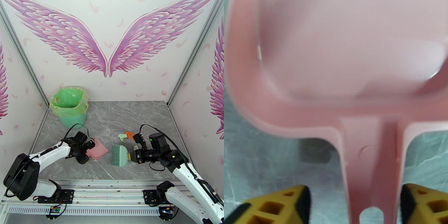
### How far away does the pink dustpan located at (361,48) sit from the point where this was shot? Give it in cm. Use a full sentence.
The z-distance from the camera to the pink dustpan located at (361,48) is 9.1 cm.

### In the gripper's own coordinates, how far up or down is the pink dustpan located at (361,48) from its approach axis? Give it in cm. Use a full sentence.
To line the gripper up with the pink dustpan located at (361,48) in its own frame, it must move 6.8 cm up.

